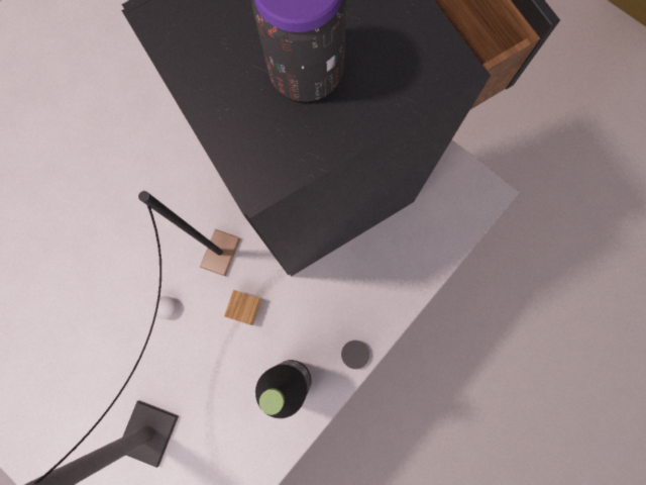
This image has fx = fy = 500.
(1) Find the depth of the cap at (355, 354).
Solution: 908 millimeters
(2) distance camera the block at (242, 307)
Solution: 902 millimeters
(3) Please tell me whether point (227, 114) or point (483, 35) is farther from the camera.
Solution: Point (483, 35)
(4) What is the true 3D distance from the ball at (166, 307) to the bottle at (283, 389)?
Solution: 343 millimeters
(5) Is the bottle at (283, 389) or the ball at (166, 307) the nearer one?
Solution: The bottle
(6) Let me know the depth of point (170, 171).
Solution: 998 millimeters
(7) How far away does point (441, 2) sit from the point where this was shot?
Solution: 675 millimeters
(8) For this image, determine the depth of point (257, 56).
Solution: 511 millimeters
